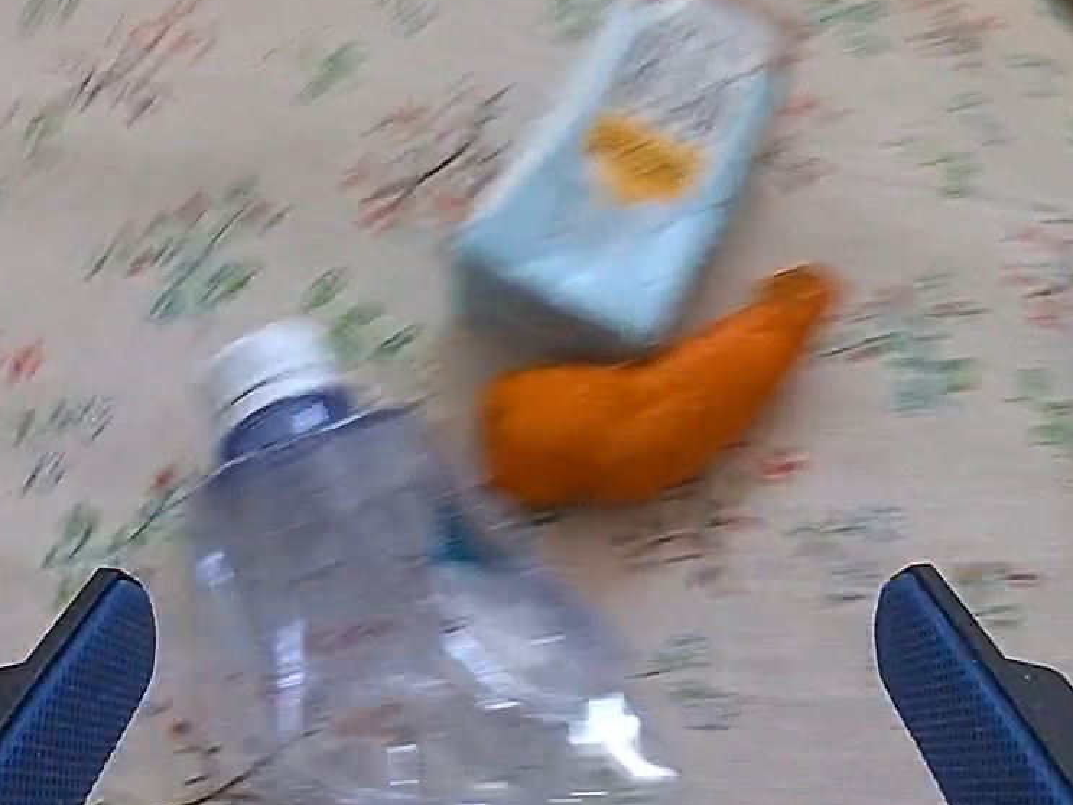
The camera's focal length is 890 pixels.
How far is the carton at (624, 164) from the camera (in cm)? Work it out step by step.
Actual size ≈ 5.2 cm
Opposite edges: (538, 120), (728, 219)
Apparent size = √((728 − 538)² + (219 − 120)²) = 214 px
Depth = focal length × actual size / apparent size = 890 × 5.2 / 214 = 21.6 cm
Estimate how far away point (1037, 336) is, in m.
0.234
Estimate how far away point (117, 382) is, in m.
0.213
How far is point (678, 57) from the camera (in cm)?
22.5
